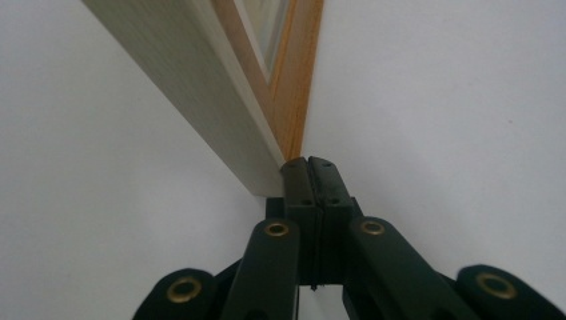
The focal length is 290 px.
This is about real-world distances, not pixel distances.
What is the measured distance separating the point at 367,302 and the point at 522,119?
0.478 feet

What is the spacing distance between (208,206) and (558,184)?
0.521 ft

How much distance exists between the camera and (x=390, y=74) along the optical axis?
15.5cm

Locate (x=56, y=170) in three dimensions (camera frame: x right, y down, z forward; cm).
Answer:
(-9.3, 0.4, 11.9)

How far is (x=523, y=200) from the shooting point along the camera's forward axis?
0.423ft

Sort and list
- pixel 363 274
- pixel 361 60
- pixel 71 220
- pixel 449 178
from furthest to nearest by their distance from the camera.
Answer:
pixel 361 60 → pixel 449 178 → pixel 71 220 → pixel 363 274

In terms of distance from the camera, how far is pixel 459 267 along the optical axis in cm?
11.5

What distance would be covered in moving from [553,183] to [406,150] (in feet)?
0.23

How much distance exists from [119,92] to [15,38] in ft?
0.21

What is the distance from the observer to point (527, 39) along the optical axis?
0.573 ft

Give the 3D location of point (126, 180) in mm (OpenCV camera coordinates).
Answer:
(-65, 9, 119)

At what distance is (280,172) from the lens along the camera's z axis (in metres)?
0.09

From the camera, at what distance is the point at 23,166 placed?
119mm

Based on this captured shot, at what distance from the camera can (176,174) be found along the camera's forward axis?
12.2 cm

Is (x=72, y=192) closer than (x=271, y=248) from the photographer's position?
No

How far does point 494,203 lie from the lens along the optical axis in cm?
12.7

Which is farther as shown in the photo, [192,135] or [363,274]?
[192,135]

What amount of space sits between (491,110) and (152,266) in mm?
175

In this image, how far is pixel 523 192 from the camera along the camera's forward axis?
13.1 cm

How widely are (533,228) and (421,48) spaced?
0.11 m

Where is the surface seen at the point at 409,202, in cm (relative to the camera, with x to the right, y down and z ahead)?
(5.5, 1.8, 12.5)

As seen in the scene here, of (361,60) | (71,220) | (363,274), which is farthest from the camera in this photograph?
(361,60)

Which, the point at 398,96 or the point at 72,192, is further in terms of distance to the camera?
the point at 398,96
